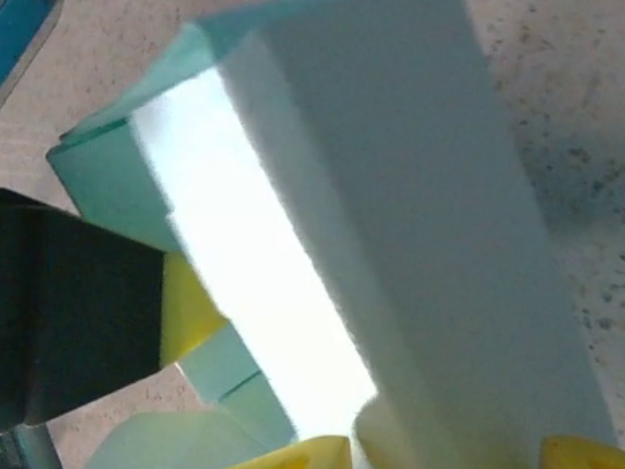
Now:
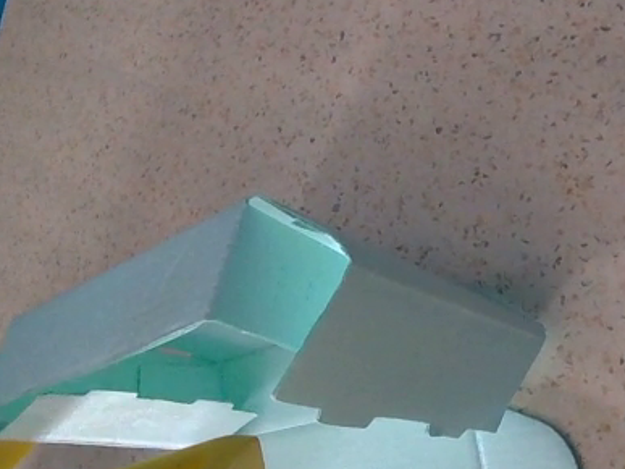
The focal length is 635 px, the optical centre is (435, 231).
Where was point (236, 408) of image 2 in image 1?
hidden
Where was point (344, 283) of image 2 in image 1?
moved
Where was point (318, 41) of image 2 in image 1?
out of view
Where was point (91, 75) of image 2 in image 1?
out of view
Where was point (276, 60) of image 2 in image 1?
out of view
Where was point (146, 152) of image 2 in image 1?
out of view
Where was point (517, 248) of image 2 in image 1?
out of view
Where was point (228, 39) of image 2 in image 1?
out of view
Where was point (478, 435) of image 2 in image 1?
out of view
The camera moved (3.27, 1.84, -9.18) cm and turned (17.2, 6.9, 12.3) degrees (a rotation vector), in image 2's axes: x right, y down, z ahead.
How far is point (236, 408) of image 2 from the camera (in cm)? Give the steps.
Same point in image 1: hidden, so can't triangulate
Estimated depth ≈ 28.2 cm
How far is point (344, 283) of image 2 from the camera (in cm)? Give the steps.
Same point in image 1: it moved, so can't triangulate
Estimated depth ≈ 14.8 cm
